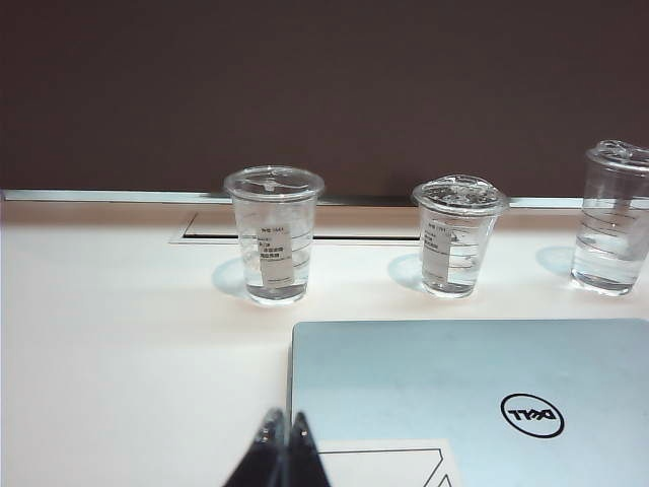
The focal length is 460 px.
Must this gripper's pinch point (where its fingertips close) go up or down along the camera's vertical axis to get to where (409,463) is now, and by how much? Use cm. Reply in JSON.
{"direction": "down", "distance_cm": 9.4}

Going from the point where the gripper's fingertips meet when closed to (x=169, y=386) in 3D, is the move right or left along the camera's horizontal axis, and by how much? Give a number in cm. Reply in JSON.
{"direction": "left", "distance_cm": 11.8}

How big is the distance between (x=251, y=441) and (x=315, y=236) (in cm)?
35.7

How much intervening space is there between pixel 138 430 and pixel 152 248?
1.029ft

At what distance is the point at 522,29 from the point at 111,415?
0.668m

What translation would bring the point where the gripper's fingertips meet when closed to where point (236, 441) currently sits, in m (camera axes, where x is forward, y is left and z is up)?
(0.218, 0.056, -0.096)

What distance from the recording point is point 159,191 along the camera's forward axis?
733 mm

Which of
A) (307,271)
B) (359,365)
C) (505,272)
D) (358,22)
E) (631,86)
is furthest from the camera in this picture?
(631,86)

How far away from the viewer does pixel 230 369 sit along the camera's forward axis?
1.246ft

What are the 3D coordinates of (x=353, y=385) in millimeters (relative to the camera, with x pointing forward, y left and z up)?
(339, -15, -103)

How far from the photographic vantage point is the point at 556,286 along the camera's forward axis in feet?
1.731

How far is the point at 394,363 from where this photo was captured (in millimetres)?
362

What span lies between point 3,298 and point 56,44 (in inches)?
14.48

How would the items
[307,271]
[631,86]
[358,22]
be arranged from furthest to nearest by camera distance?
[631,86], [358,22], [307,271]

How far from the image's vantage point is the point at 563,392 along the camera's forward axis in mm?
339

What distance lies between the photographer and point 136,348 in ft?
1.318

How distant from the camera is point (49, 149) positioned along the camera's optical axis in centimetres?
69.8

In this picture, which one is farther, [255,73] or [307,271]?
[255,73]

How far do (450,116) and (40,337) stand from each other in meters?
0.587

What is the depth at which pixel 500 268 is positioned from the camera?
1.863ft

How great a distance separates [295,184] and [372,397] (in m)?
0.216

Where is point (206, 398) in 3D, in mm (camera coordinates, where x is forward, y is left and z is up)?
(349, 96, -116)

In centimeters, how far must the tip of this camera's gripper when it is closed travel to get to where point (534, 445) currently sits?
25.8

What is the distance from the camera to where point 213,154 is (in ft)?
2.324

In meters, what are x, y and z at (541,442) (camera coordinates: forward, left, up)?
(0.296, -0.133, -0.127)

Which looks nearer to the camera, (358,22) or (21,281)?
(21,281)

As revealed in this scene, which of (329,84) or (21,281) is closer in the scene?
(21,281)
